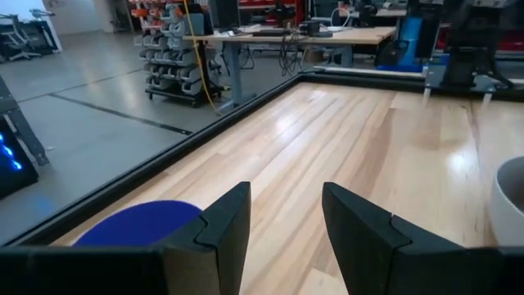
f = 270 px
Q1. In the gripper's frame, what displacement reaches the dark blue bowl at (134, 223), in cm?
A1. 13.1 to the left; 9.3 down; 11.0 forward

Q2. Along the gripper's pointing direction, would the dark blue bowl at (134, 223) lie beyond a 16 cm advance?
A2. nope

